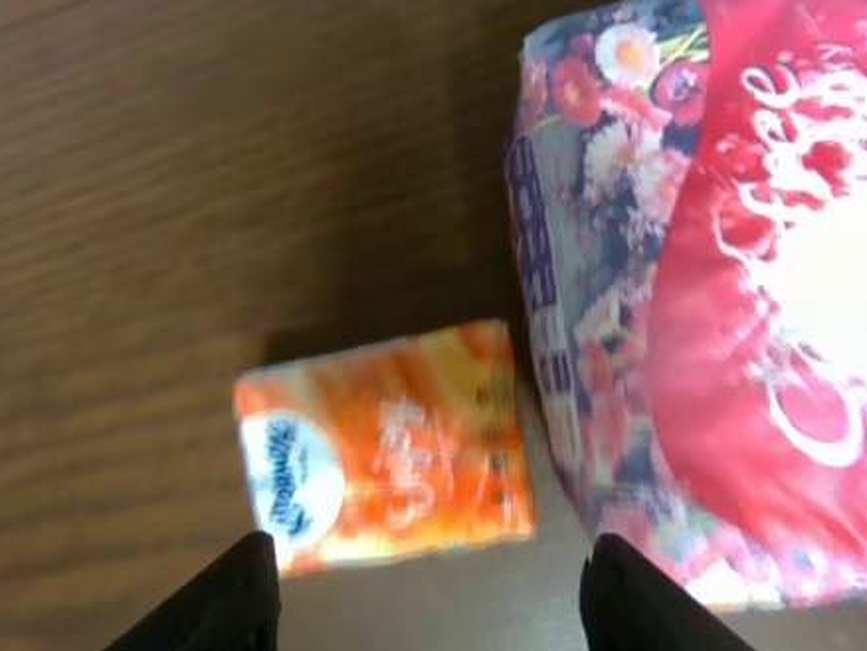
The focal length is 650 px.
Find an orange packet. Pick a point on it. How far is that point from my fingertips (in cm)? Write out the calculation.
Where the fingertips would meet: at (420, 569), depth ≈ 9.5 cm
Orange packet: at (388, 479), depth ≈ 16.0 cm
Ahead = object depth − fingertip depth = 16.0 − 9.5 = 6.5 cm
Right of the fingertips ≈ -0.8 cm
Down from the fingertips ≈ 0.1 cm
Distance = √(ahead² + right² + down²) = √(6.5² + (-0.8)² + 0.1²) = 6.5 cm
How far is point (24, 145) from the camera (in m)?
0.210
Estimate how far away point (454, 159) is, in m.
0.193
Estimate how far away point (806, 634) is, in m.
0.174
